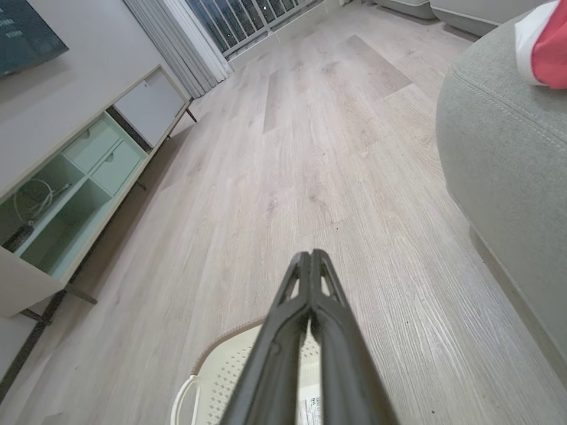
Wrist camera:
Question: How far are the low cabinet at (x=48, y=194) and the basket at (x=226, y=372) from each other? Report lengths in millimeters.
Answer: Somewhere around 1396 millimeters.

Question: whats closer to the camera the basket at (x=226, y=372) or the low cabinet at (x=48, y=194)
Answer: The nearer one is the basket.

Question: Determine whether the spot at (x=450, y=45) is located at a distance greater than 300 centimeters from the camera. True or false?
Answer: False

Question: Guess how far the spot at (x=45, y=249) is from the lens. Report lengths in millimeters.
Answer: 1551 millimeters, roughly.

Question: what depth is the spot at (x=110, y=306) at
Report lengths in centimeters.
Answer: About 123 centimeters.

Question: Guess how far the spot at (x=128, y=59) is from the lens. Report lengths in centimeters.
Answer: 286 centimeters.

